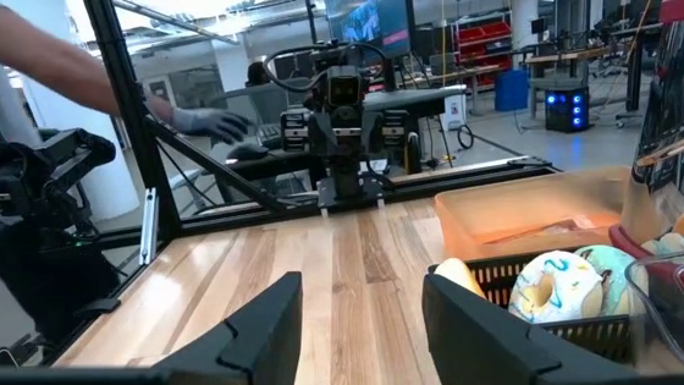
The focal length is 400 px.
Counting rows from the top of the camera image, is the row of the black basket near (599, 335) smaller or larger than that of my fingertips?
The row number is larger for the black basket near (599, 335).
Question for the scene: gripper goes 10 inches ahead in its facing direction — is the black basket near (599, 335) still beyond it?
Nope.
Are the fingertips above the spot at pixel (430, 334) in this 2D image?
Yep.
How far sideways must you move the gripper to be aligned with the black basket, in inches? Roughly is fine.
Something like 7 inches to the right.
